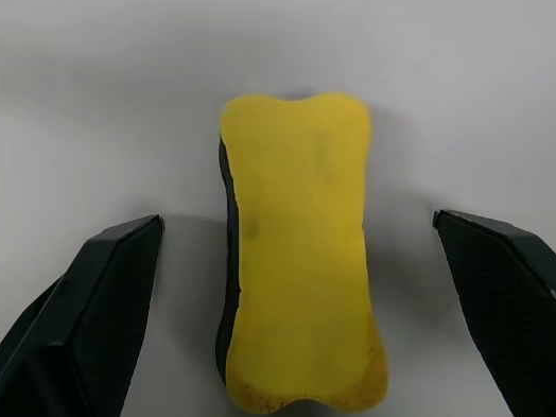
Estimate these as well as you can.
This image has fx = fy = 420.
The estimated depth of point x=310, y=288 from the camera is 9.0 cm.
The z-distance from the camera to point x=86, y=327 is 6.1 cm.
From where the picture was taken, the yellow eraser seen at x=297, y=258 is about 9.2 cm away.
Point x=305, y=116 is at a depth of 10.1 cm.
The distance between the lens and point x=92, y=323 is 6.3 cm.
From the look of it, point x=415, y=76 is 12.5 cm from the camera.
Point x=149, y=187 appears at a camera distance of 11.1 cm.
